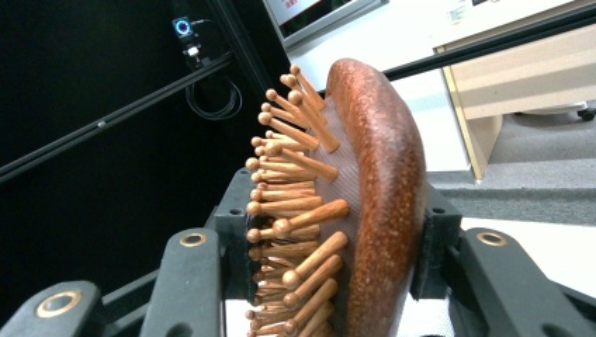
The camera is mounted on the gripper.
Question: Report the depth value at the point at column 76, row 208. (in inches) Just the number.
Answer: 43.2

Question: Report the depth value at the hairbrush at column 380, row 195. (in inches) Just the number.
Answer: 2.5

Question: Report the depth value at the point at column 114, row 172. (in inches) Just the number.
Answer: 46.5

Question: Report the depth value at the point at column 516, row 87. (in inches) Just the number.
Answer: 45.9

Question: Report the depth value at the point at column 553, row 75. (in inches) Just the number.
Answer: 42.5

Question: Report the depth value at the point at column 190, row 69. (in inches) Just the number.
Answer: 55.0

